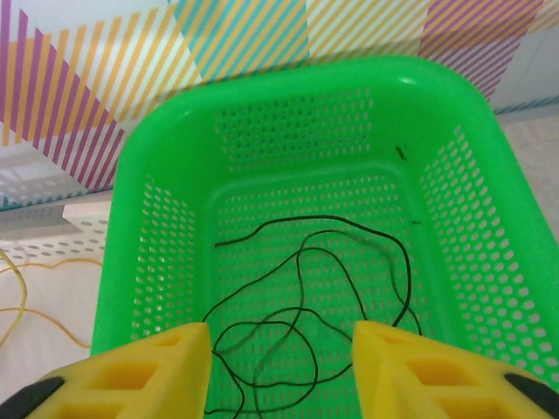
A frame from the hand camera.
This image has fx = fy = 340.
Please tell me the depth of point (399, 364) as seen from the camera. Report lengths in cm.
About 6.8 cm
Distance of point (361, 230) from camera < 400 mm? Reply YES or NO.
YES
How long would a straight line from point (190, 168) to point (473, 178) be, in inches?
About 8.6 in
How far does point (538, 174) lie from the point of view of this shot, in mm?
About 308 mm
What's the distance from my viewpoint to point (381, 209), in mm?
About 305 mm
